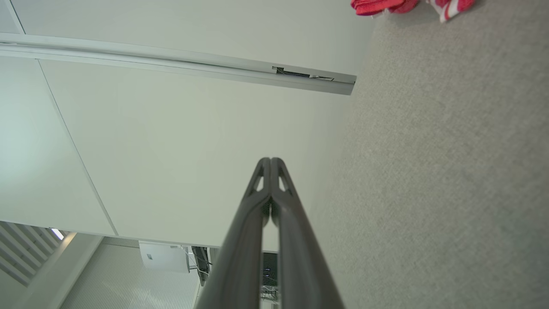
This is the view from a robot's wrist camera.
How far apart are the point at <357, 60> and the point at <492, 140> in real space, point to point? 56.6cm
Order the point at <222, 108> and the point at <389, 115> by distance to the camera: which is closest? the point at <389, 115>
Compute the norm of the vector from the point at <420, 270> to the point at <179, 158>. 84.7cm
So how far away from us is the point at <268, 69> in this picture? 64.1cm
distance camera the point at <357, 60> 61.7cm
